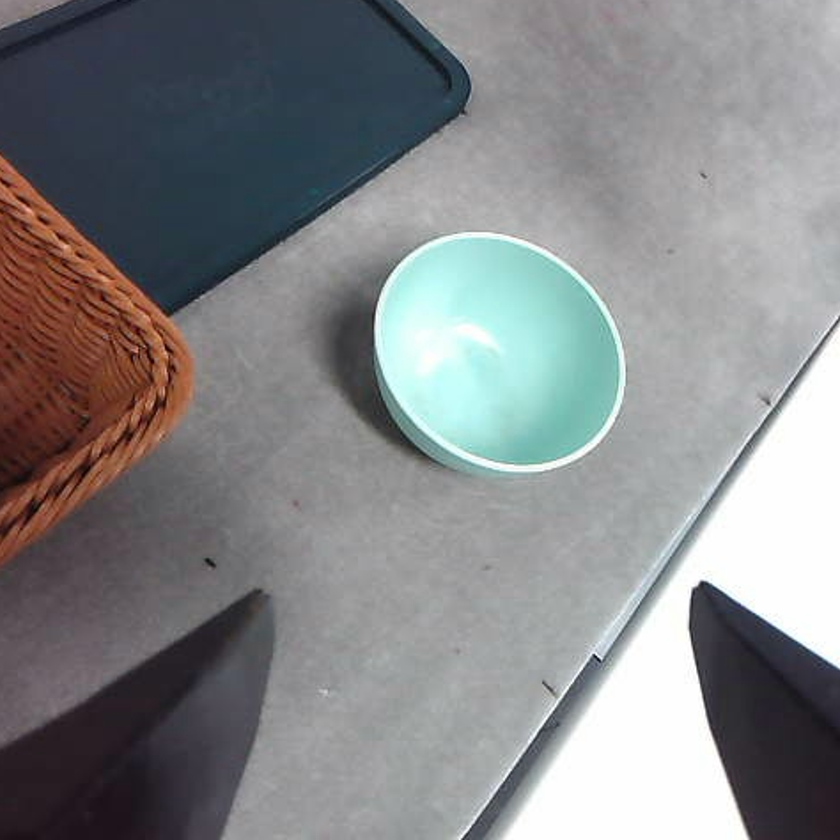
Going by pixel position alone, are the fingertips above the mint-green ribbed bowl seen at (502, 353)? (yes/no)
no
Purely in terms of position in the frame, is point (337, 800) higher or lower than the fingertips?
lower
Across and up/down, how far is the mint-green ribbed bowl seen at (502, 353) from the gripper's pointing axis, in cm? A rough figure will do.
1 centimetre to the right / 5 centimetres down
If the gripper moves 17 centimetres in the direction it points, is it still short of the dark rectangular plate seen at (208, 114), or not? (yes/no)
yes
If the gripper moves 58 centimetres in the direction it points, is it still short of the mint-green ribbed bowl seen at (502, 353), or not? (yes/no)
no
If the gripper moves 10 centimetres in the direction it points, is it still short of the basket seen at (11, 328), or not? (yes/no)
yes
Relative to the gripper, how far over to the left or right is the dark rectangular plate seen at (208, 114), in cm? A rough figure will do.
14 centimetres to the left
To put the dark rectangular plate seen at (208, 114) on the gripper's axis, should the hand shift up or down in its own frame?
up
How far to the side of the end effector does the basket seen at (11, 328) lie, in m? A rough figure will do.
0.20 metres to the left
